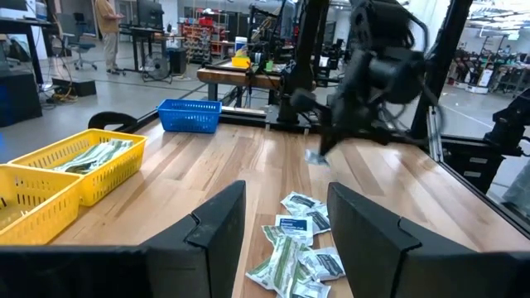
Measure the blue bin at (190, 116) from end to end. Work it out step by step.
True size ≈ 14.1 cm
Edge pixels: (159, 114), (217, 117)
Apparent size = sqrt((217 - 159)^2 + (117 - 114)^2) = 58 px
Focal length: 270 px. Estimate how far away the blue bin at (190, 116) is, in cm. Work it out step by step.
Depth = focal length * true size / apparent size = 270 * 14.1 / 58 = 65.6 cm
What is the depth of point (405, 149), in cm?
71.0
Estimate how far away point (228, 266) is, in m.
0.07
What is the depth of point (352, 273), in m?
0.09
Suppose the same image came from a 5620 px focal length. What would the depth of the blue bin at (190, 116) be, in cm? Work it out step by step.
Depth = focal length * true size / apparent size = 5620 * 14.1 / 58 = 1366.2 cm
